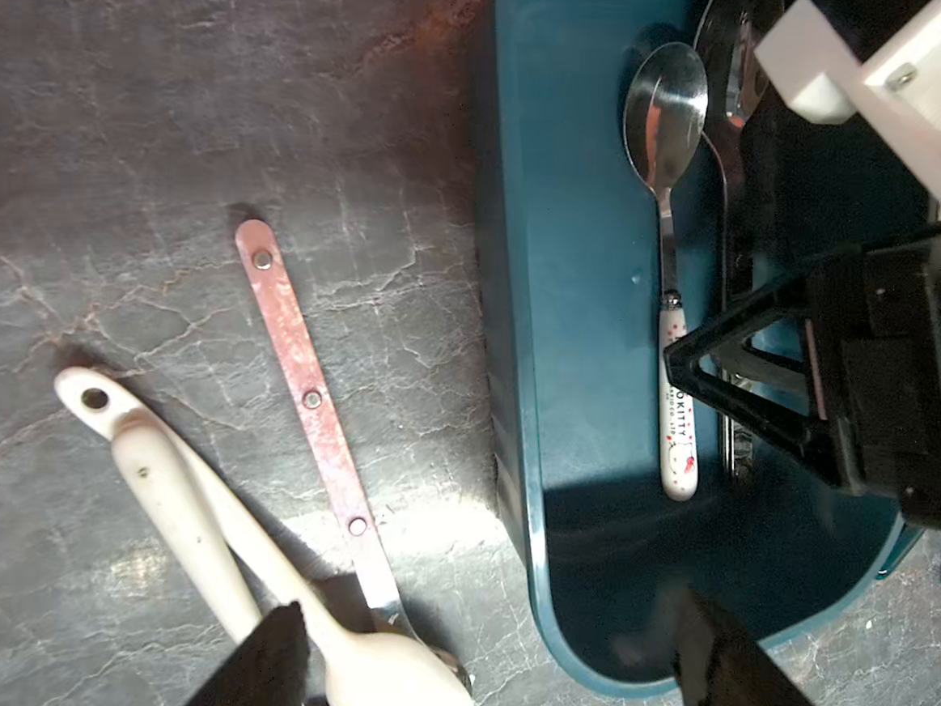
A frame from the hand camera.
**how much do i slide the jaws over and up or down so they're lined up on the larger steel spoon seen at [736, 14]
(Unit: millimeters) No need to be exact.**
91 to the right / 91 up

**what's the forward distance to the larger steel spoon seen at [736, 14] from the fingertips along the gripper's axis
(Unit: millimeters) No need to be exact. Leave out the unit.**
169

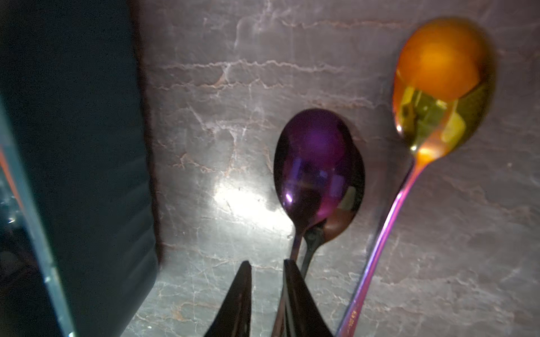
**how much do i slide the jaws over and up or down so they're lined up on the darker spoon seen at [344, 221]
(Unit: millimeters) No need to be exact.**
41 to the right / 17 up

**what's the forward distance to the gold spoon seen at [440, 81] from the fingertips along the gripper's axis
(Unit: millimeters) No need to be exact. Leave out the unit.**
21

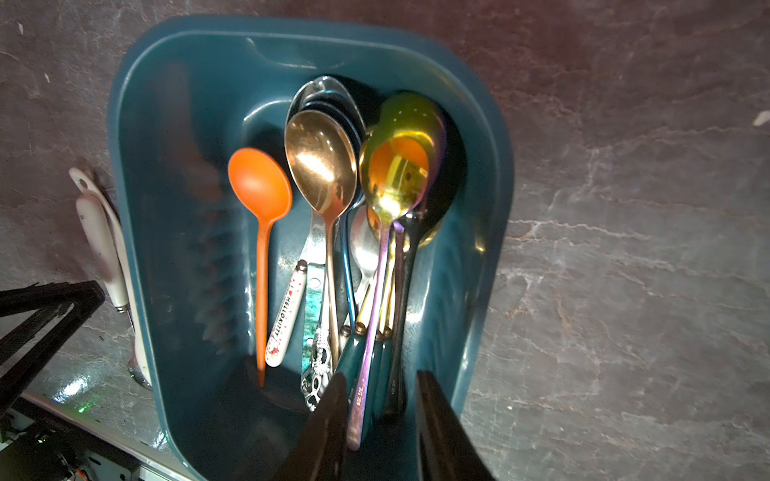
**how much do i slide the jaws over and up or down so they're lined up on the storage box seen at [137, 124]
(Unit: millimeters) No need to be exact.**
106 to the left / 76 up

**what's the forward distance to the storage box seen at [137, 124] from the fingertips along the gripper's axis
(Unit: millimeters) No need to be exact. Leave out the unit.**
60

